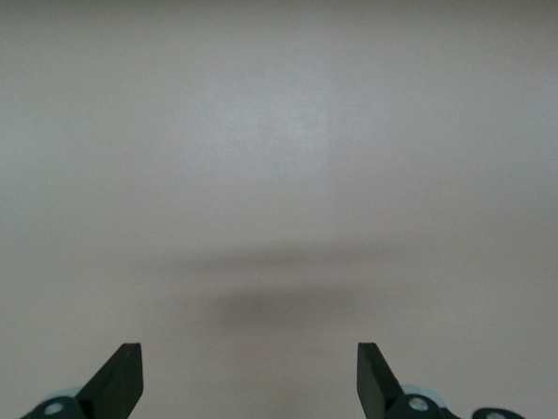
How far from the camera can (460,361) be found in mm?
594

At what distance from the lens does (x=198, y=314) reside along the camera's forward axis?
59.3 centimetres

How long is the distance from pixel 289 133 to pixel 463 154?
268mm

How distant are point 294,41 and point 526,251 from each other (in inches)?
19.13

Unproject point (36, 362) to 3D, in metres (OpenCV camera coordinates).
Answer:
(-0.410, 0.259, 0.604)

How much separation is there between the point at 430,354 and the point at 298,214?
31.5cm

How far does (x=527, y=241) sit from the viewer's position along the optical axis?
0.575 metres

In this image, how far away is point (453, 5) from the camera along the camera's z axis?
0.541 meters

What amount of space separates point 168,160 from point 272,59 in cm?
22.3

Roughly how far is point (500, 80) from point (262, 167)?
0.381 m

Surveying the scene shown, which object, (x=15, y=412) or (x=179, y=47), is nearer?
(x=179, y=47)

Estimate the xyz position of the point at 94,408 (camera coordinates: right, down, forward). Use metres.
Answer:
(-0.058, 0.063, 0.113)

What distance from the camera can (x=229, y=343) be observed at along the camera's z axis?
59.7 cm

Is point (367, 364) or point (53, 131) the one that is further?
point (53, 131)

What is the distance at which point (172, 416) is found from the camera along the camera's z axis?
1.999 ft

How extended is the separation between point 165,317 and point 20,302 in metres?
0.245

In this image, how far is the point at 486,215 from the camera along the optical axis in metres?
0.572

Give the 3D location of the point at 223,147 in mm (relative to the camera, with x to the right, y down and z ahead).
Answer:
(-86, -96, 566)

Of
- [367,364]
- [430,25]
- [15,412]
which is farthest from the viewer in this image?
[15,412]

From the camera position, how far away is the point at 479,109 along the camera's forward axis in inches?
21.89

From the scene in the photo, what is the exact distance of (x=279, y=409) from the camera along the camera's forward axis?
0.606m

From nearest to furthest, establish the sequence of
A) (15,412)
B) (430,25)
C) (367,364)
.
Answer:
(367,364), (430,25), (15,412)
